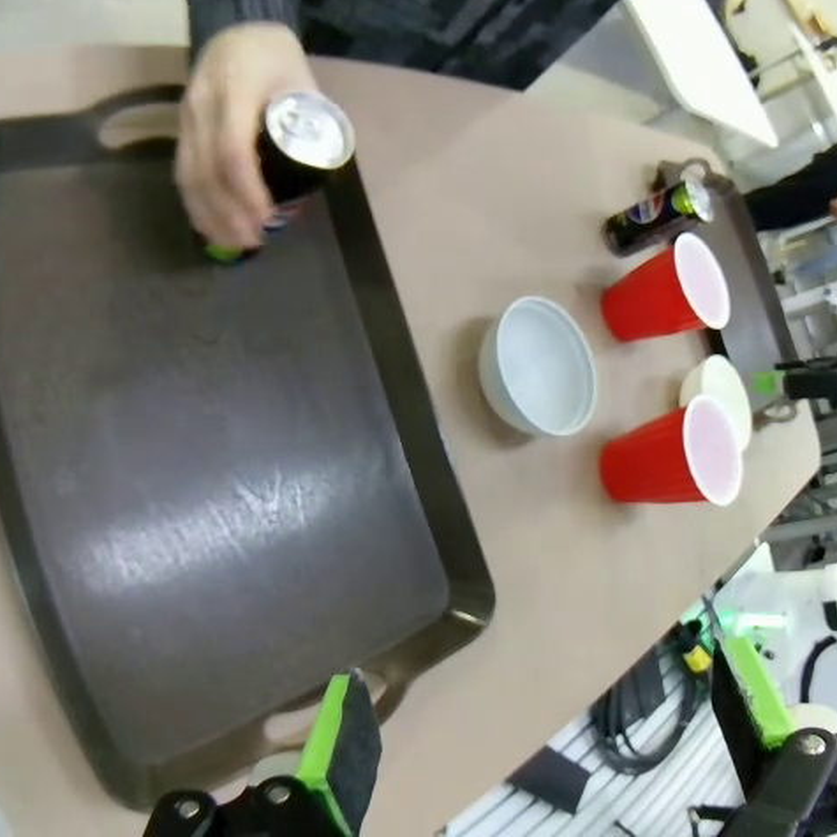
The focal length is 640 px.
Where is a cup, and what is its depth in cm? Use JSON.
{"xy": [675, 291], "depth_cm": 56.7}
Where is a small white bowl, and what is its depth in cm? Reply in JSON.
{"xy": [534, 365], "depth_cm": 55.6}
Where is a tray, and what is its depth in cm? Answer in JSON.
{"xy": [233, 506], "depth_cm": 36.4}
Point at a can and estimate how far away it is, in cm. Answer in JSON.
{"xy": [651, 221], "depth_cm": 65.9}
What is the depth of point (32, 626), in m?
0.258
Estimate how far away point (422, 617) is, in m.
0.442
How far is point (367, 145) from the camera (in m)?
0.496
